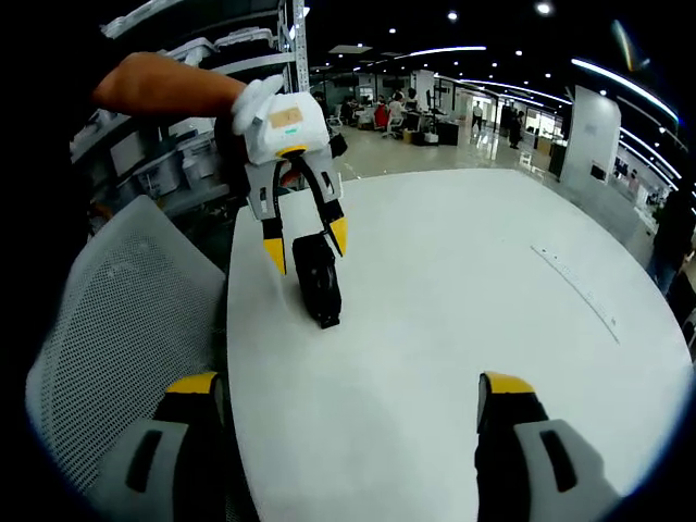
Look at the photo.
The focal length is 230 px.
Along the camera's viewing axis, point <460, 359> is 23.0 cm out.
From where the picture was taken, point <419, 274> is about 33.7 cm away.
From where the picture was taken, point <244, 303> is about 30.9 cm away.
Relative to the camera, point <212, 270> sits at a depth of 33.3 cm.
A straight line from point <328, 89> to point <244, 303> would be 625.1 cm long.
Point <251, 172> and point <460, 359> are 30.5 cm apart.
